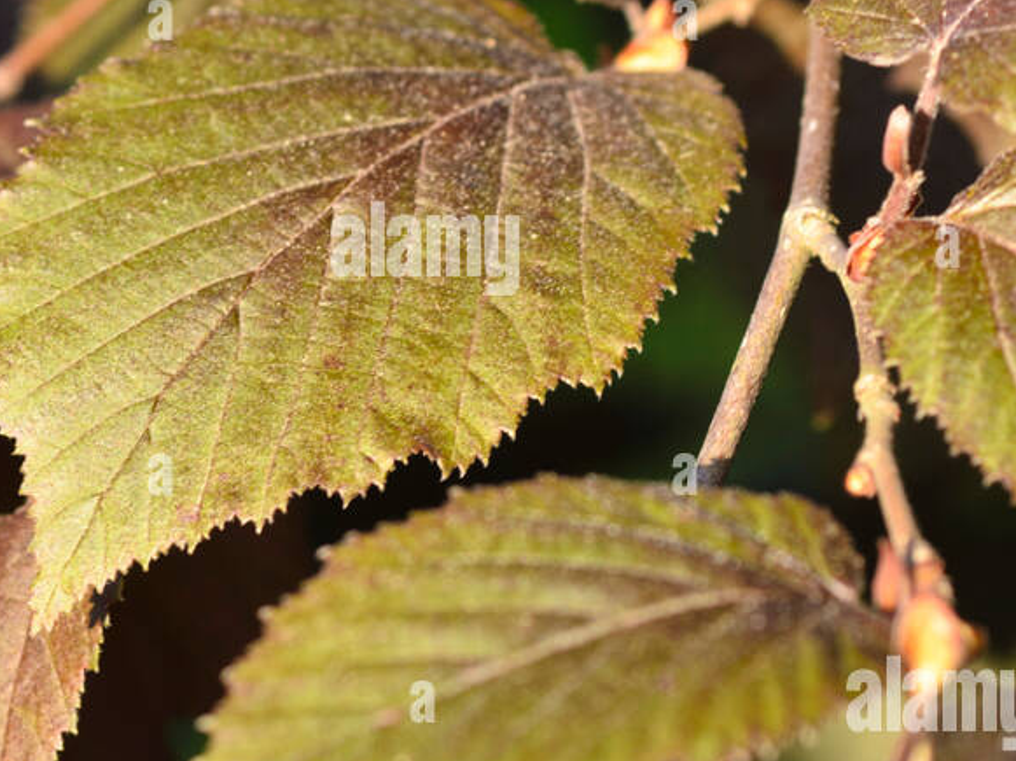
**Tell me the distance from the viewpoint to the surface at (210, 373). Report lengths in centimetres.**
24.9

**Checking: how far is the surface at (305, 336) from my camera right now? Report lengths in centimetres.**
25.1

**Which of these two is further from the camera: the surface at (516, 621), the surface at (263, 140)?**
surface at (263, 140)

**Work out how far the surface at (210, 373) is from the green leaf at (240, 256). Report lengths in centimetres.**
1.2

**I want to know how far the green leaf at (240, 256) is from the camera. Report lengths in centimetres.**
25.4

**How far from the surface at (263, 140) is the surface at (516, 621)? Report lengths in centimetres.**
6.0

